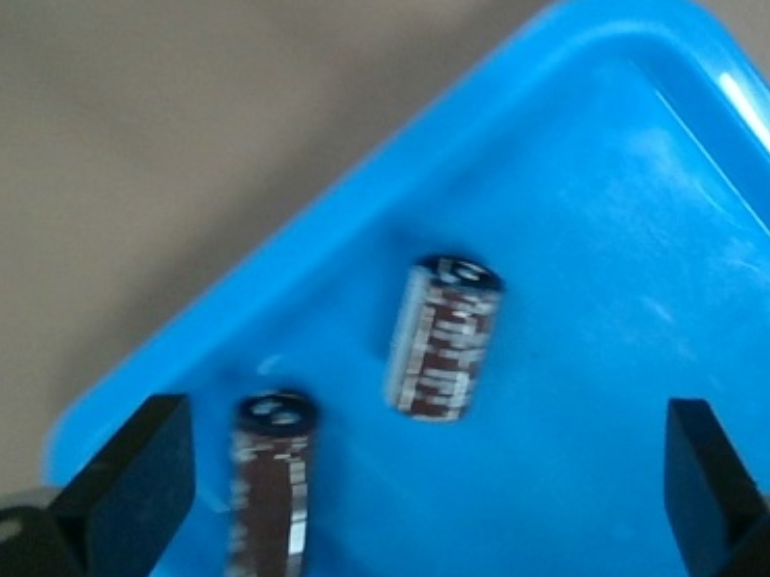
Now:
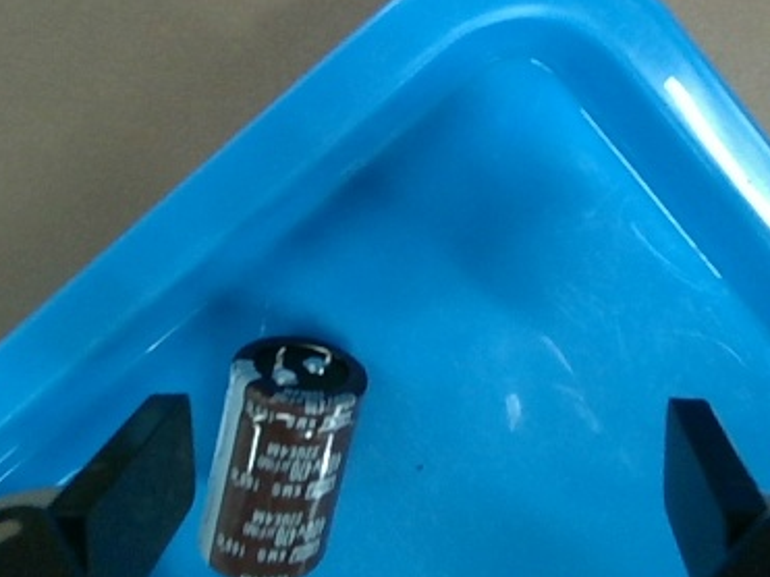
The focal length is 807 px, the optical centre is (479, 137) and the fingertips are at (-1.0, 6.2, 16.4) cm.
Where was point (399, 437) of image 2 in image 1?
[521, 332]
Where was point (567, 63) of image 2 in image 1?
[651, 62]
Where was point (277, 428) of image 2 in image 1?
[445, 310]
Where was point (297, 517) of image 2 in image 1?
[457, 375]
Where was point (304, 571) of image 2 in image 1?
[459, 414]
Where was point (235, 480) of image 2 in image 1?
[416, 346]
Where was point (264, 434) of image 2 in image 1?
[437, 314]
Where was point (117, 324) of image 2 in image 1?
[327, 246]
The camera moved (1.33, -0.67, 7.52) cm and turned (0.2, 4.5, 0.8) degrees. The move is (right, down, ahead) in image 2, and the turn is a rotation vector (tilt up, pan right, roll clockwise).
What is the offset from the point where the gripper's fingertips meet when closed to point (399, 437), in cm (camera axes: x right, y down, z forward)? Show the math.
Match in image 1: (521, 332)
Lens distortion: small
Corrected for the turn = (521, 332) rotated by (-0.2, -4.5, -0.8) degrees = (460, 335)
Disparity in y = 335 − 437 = -102 px
Pixels from centre = 335 − 137 = 198 px
Depth = (focal length × move down − pixels from centre × move ahead) ÷ disparity = (807 × (-0.67) − 198 × 7.52) ÷ (-102) = (-540.69 − 1488.96) ÷ (-102) = -2029.65 ÷ (-102) = 19.9 cm
Right of the camera = (x − centre x) × depth ÷ focal length = (399 − 479) × 19.9 ÷ 807 = -2.0 cm
Down from the camera = (y − centre y) × depth ÷ focal length = (437 − 137) × 19.9 ÷ 807 = 7.4 cm
Offset = (right, down, depth) − fingertips = (-2.0, 7.4, 19.9) − (-1.0, 6.2, 16.4) = (-1.0, 1.2, 3.5) cm
Would closing now pinch that exact spot? no
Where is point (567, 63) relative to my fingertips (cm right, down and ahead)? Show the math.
Match in image 1: (651, 62)
Lens distortion: small, but there's too little parallax to triangulate reliably
Depth by eye ≈ 17.1 cm
Right of the camera = (x − centre x) × depth ÷ focal length = (567 − 479) × 17.1 ÷ 807 = 1.9 cm
Down from the camera = (y − centre y) × depth ÷ focal length = (63 − 137) × 17.1 ÷ 807 = -1.6 cm
Offset = (right, down, depth) − fingertips = (1.9, -1.6, 17.1) − (-1.0, 6.2, 16.4) = (2.9, -7.8, 0.7) cm
Would closing now pinch that exact spot? no
